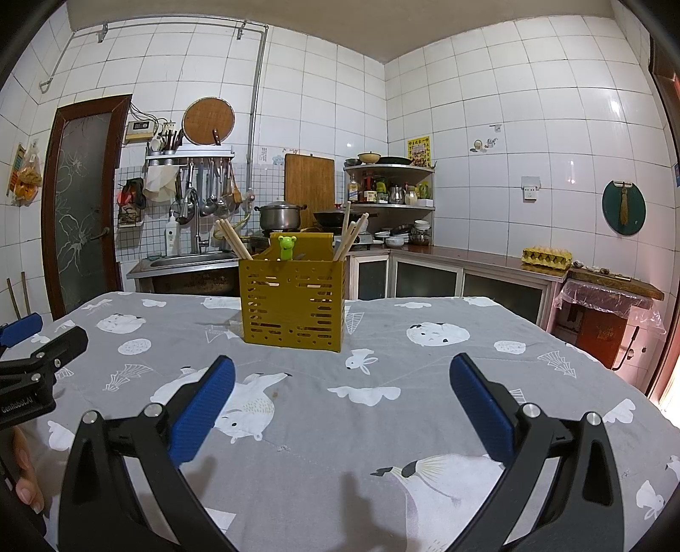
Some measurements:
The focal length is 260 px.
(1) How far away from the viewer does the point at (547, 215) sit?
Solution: It's roughly 127.2 centimeters from the lens.
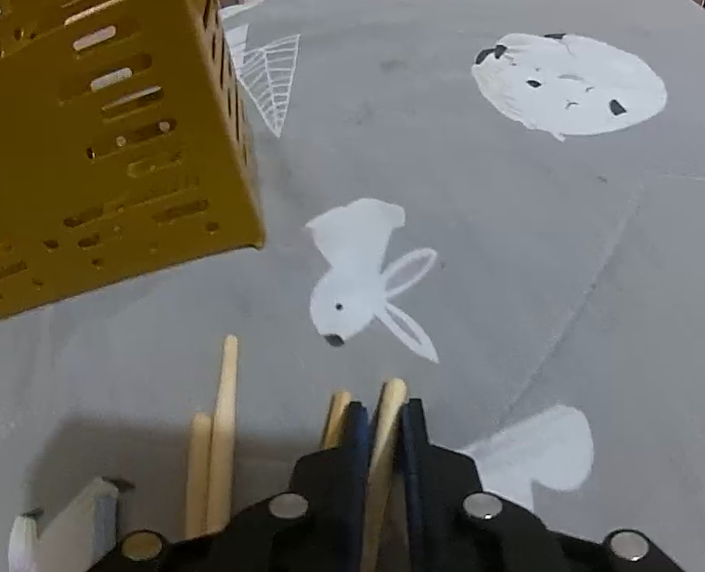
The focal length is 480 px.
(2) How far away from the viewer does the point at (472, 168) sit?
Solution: It's roughly 17.3 centimeters from the lens.
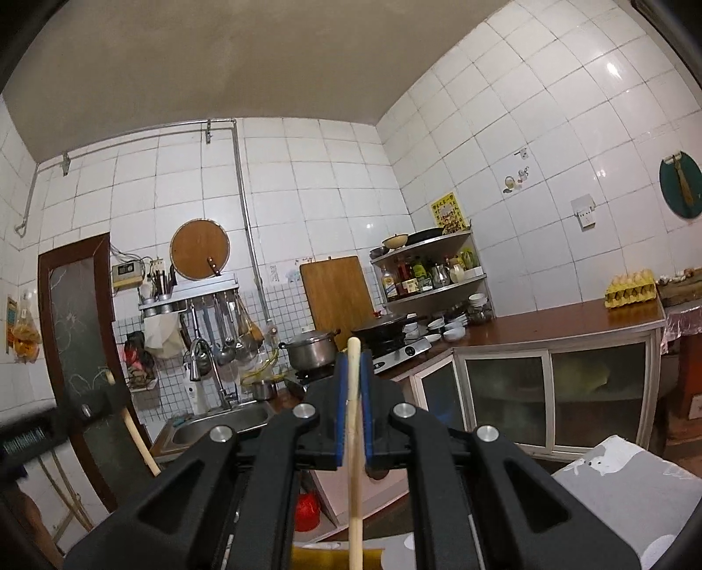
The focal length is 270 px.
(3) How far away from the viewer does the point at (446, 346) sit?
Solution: It's roughly 142.0 centimeters from the lens.
